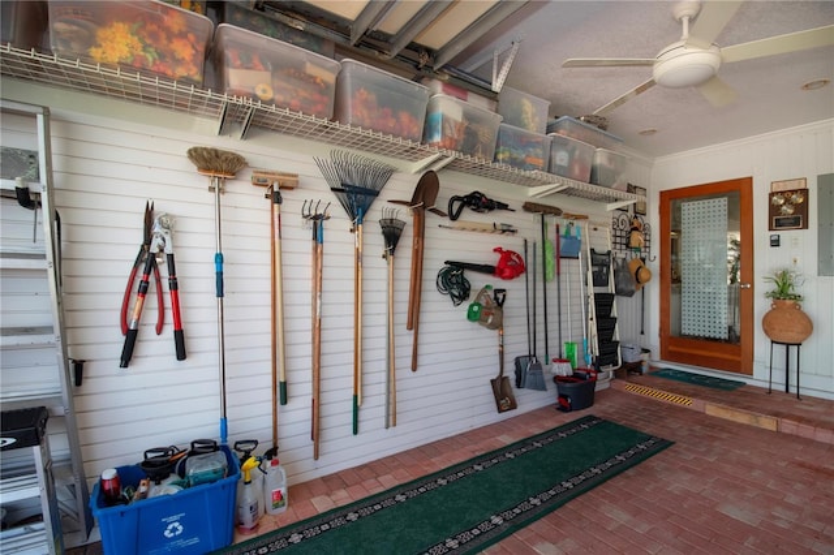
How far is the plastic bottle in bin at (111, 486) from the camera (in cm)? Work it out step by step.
Edges: (108, 468), (113, 504)
Physical size ≈ 16.8 cm
Size in pixels = sqrt((113 - 108)^2 + (504 - 468)^2) = 36 px
Focal length ≈ 380 px
Distance from the camera = focal length * physical size / size in pixels = 380 * 16.8 / 36 = 177.3 cm
